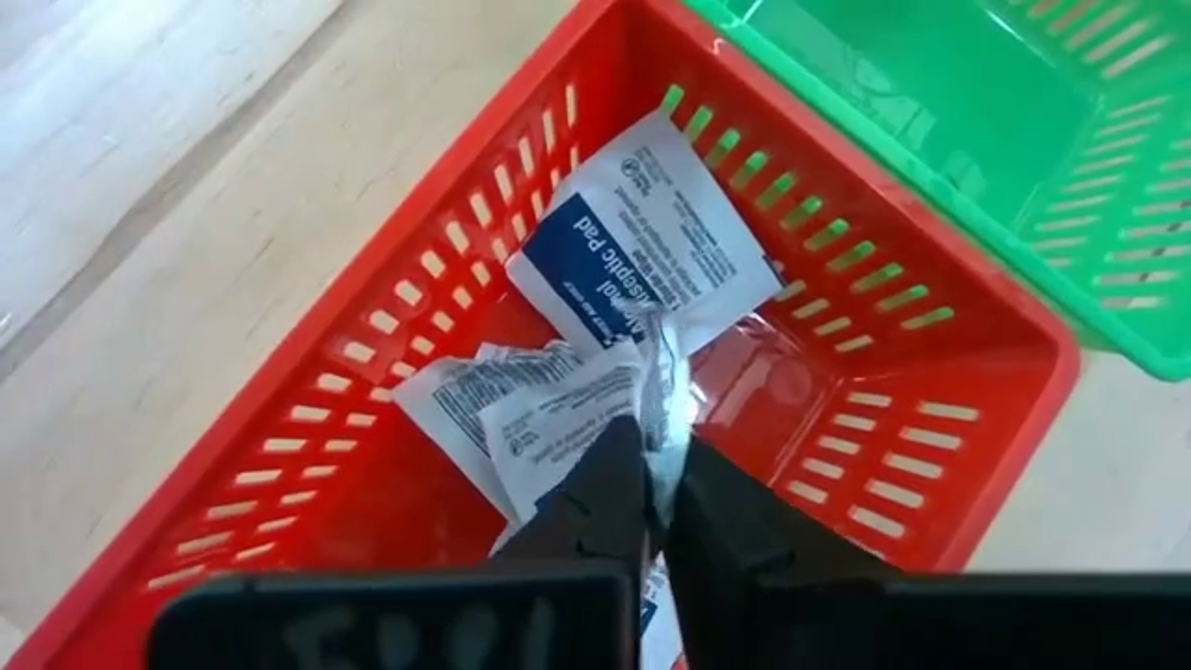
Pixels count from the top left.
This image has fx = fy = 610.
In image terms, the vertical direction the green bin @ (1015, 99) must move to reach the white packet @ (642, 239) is down.
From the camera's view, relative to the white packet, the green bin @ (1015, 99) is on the right.
